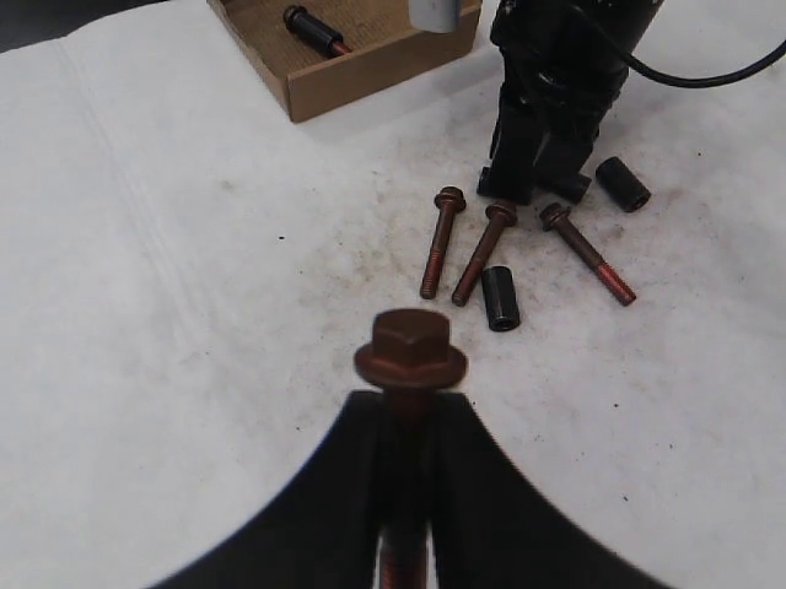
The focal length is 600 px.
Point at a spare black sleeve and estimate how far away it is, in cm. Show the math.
Pixel: (501, 300)
Endpoints: (494, 267), (506, 331)
Size in the image = sqrt((506 - 494)^2 + (331 - 267)^2) = 65 px
True size ≈ 3.7 cm
Distance from the camera = focal length * true size / size in the image = 600 * 3.7 / 65 = 34.2 cm
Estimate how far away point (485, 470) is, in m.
0.09
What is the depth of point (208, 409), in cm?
31.1
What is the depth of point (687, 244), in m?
0.38
